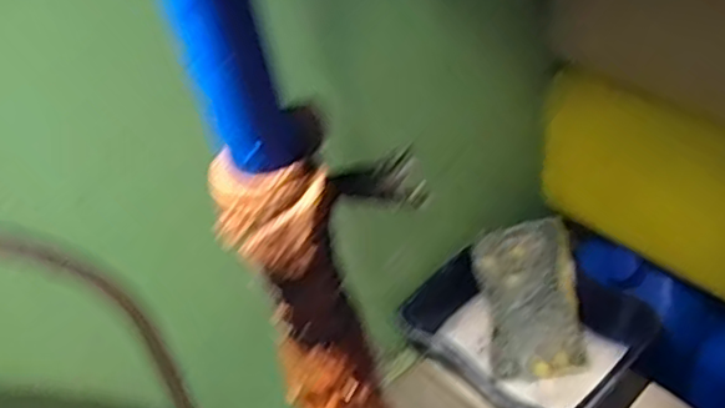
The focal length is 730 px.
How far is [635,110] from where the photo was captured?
1.954 ft

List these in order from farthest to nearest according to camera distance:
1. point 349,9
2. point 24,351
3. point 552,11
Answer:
point 349,9, point 552,11, point 24,351

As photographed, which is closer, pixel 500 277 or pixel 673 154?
pixel 673 154

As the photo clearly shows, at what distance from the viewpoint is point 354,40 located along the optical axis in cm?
81.5

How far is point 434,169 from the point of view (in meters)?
0.847

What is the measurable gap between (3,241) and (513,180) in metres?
0.588

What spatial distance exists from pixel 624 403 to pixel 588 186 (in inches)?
8.19

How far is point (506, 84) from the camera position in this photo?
76.4 cm

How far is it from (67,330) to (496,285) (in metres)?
0.389

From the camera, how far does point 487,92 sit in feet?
2.553

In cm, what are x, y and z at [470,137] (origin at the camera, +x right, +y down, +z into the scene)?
(12.1, -7.4, 81.3)

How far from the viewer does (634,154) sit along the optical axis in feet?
2.001

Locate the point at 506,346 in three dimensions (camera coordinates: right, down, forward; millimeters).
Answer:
(139, 137, 693)

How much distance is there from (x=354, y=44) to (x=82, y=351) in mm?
460

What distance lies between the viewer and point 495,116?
2.586ft

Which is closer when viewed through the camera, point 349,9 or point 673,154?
point 673,154

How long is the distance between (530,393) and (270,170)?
0.541 m

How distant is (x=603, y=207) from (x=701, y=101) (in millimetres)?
132

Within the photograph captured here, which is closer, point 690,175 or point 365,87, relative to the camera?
point 690,175

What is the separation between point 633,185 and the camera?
62.6 centimetres

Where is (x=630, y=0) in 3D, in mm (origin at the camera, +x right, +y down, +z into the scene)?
(237, -179, 636)

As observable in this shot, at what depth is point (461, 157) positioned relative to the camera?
831 millimetres

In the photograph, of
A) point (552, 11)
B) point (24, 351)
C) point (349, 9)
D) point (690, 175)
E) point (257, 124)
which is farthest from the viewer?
point (349, 9)
